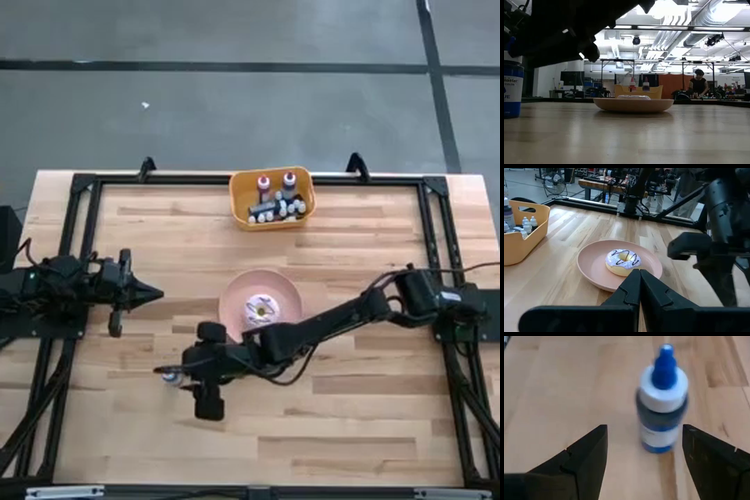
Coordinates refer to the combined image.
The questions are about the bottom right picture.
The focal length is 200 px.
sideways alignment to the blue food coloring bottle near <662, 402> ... right by 0.3 in
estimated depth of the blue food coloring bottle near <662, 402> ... 4.2 in
